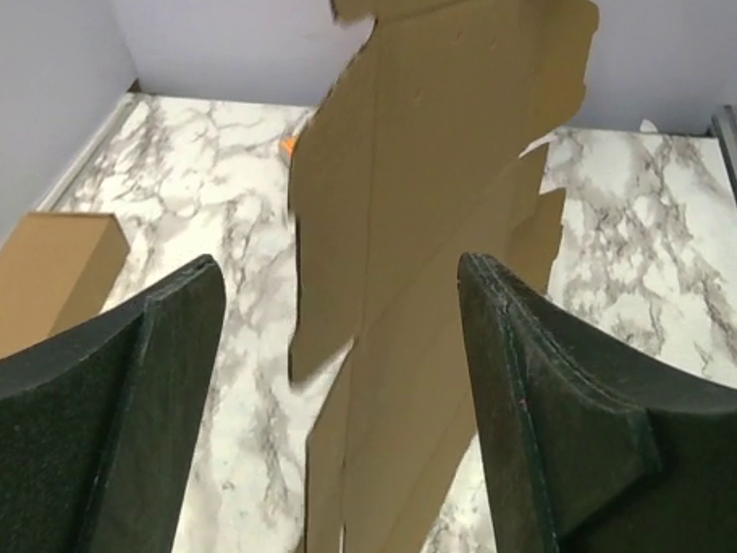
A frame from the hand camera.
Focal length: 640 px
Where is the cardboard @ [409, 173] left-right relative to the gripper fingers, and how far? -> 0.7 in to the right
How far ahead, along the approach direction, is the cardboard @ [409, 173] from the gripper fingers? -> 1.6 in
